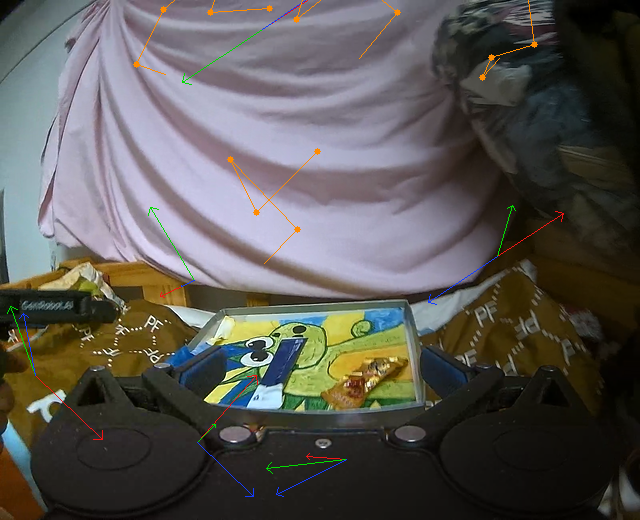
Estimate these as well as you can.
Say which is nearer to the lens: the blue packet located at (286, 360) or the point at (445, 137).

blue packet located at (286, 360)

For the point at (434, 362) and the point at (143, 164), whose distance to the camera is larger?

point at (143, 164)

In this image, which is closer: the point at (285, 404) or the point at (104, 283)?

point at (285, 404)

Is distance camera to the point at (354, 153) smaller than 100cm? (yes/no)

yes

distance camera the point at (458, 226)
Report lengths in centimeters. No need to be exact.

52

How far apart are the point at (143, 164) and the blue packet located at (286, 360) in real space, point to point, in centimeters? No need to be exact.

51

